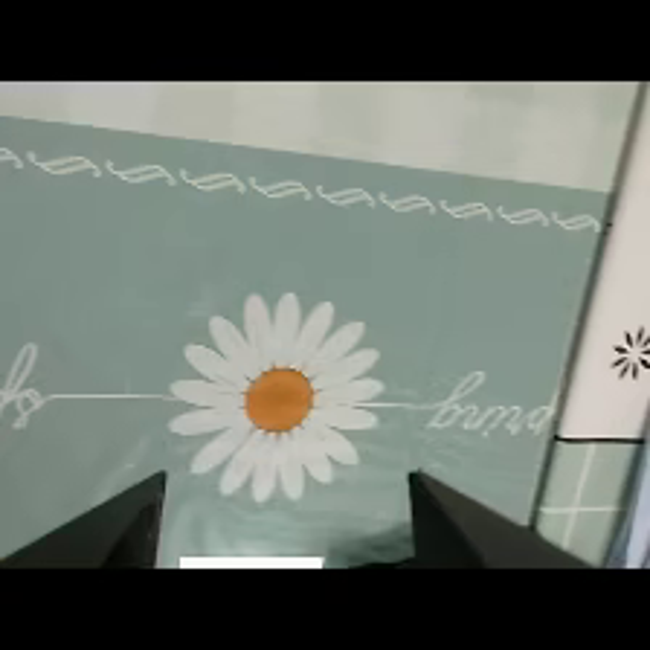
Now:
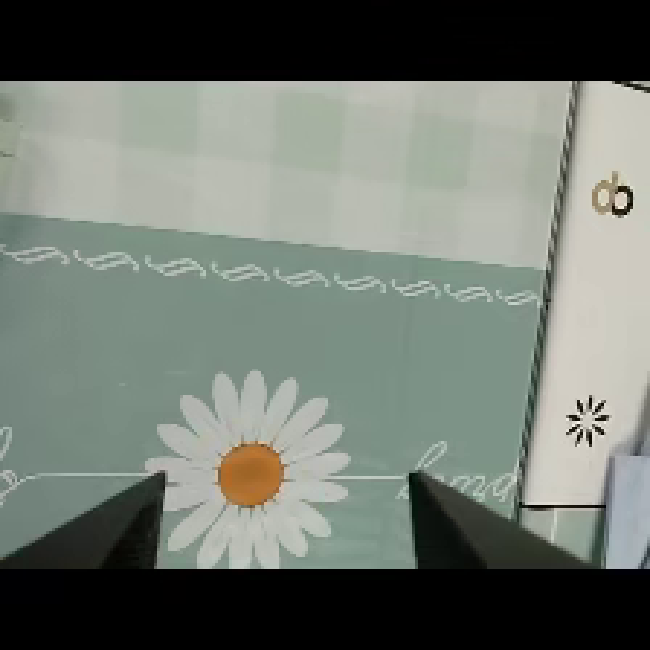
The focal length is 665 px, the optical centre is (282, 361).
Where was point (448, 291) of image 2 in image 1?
[501, 213]
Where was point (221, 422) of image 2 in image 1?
[254, 345]
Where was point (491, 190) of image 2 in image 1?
[559, 100]
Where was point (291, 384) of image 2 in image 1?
[327, 308]
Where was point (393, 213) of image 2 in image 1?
[447, 125]
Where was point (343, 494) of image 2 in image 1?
[374, 422]
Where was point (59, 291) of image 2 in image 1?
[87, 204]
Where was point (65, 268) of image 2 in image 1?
[95, 180]
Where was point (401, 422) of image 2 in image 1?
[439, 350]
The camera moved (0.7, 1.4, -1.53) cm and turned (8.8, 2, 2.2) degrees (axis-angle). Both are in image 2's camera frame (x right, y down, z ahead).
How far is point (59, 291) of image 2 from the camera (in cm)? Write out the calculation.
Match in image 1: (87, 204)
Lens distortion: small
Corrected for the turn = (87, 204) rotated by (-8.8, -2, -2.2) degrees = (62, 316)
Disparity in y = 316 - 291 = 25 px
Pixels from centre = 316 - 361 = -45 px
Depth = (focal length · move down - pixels from centre · move ahead) / disparity = (665 · 1.4 - (-45) · (-1.53)) / 25 = (931 - 68.85) / 25 = 862.15 / 25 = 34.5 cm
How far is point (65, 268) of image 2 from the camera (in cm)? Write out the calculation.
Match in image 1: (95, 180)
Lens distortion: small
Corrected for the turn = (95, 180) rotated by (-8.8, -2, -2.2) degrees = (71, 292)
Disparity in y = 292 - 268 = 24 px
Pixels from centre = 292 - 361 = -69 px
Depth = (focal length · move down - pixels from centre · move ahead) / disparity = (665 · 1.4 - (-69) · (-1.53)) / 24 = (931 - 105.57) / 24 = 825.43 / 24 = 34.4 cm
